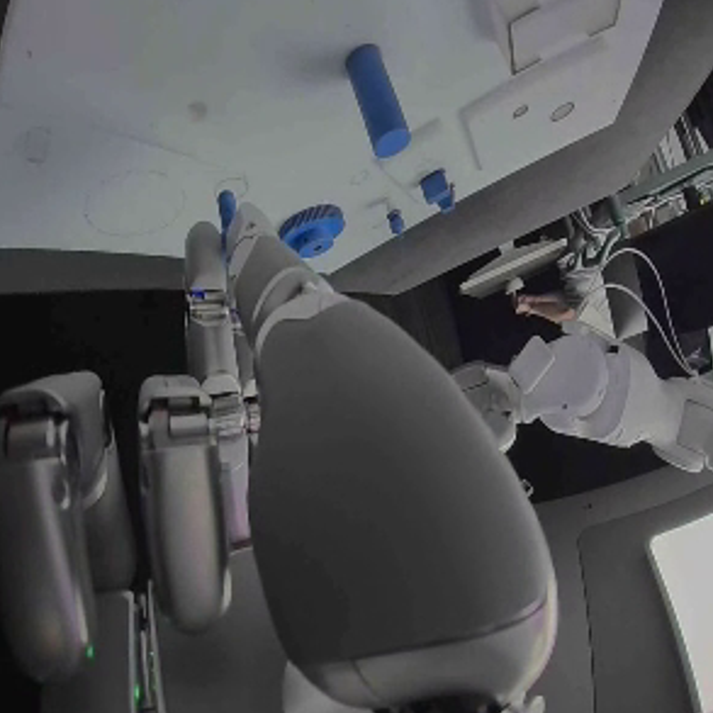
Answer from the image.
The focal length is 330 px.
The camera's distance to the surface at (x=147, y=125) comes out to 10.9 cm.
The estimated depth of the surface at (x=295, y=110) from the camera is 14.6 cm.
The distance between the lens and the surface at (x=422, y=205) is 32.6 cm.
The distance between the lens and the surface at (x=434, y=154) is 23.3 cm.
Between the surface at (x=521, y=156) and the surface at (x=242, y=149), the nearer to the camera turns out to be the surface at (x=242, y=149).
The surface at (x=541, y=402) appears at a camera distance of 30.7 cm.
